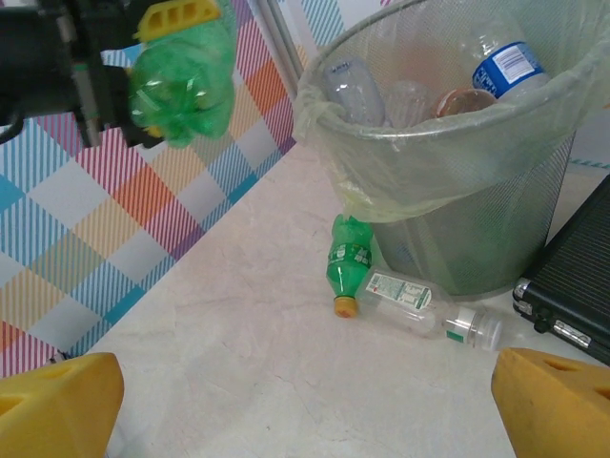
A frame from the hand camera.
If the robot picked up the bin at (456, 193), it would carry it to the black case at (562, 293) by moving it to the right in the frame.
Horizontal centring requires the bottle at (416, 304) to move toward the left.
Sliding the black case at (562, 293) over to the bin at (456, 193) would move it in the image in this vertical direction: up.
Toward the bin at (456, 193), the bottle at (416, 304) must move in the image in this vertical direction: up.
